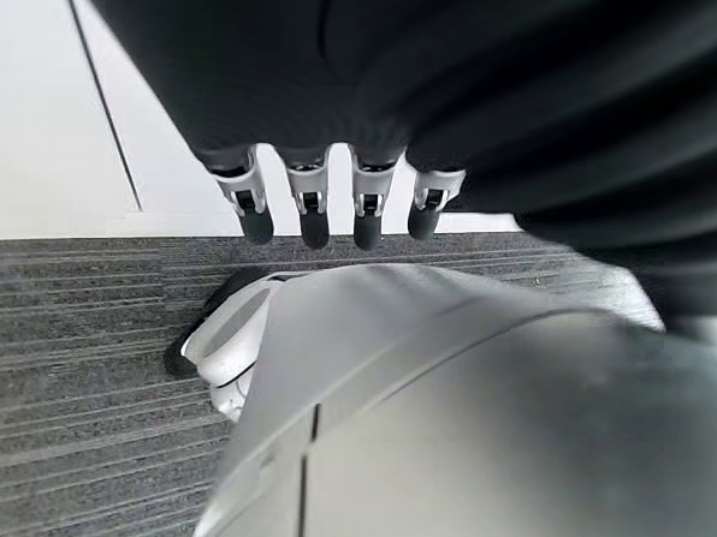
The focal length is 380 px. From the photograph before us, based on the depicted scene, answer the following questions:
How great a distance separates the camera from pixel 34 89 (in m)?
0.28

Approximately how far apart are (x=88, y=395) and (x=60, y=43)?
0.46 meters

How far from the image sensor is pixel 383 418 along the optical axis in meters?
0.10

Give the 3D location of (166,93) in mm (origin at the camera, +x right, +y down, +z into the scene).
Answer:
(-36, -33, 74)

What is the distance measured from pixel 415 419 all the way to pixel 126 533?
2.175 ft

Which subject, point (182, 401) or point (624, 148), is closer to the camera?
point (624, 148)

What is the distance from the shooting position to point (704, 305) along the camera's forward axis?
2.67 inches

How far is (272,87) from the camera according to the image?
0.07m

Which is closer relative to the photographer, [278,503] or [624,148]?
[624,148]

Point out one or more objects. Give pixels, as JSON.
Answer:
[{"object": "grey floor", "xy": [69, 340]}]

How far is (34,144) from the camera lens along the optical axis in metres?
0.35

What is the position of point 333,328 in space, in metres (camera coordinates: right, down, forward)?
(-0.007, 0.018, 0.110)

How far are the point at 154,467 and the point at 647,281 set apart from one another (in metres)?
0.66

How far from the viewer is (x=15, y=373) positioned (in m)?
0.48

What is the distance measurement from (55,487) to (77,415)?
105 mm

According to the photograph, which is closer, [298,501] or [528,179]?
[528,179]

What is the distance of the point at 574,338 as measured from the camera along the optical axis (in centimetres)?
8.3

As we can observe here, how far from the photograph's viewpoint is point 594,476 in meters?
0.07
